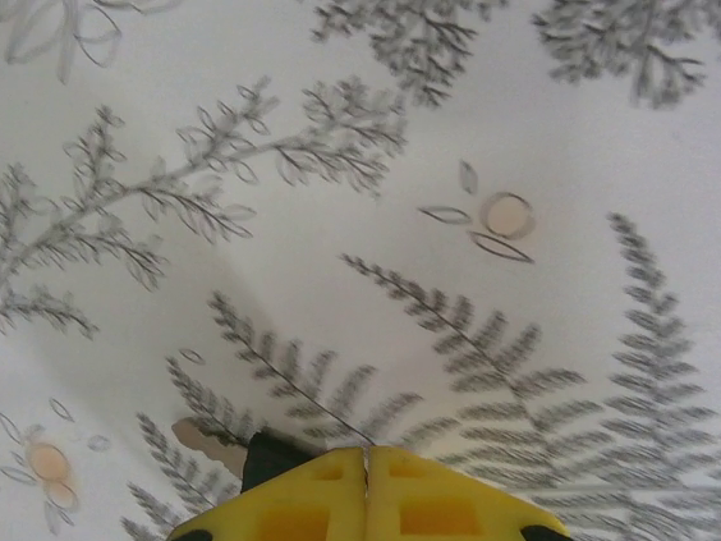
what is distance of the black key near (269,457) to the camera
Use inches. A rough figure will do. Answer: ~4 inches
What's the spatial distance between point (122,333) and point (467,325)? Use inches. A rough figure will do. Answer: ~3 inches
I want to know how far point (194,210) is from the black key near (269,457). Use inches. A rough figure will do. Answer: ~2 inches
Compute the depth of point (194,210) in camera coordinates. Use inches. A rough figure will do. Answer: ~4 inches
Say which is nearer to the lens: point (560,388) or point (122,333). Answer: point (560,388)
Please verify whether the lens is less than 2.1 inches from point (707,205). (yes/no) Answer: no
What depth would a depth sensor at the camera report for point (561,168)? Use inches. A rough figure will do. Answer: ~3 inches
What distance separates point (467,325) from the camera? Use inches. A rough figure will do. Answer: ~3 inches
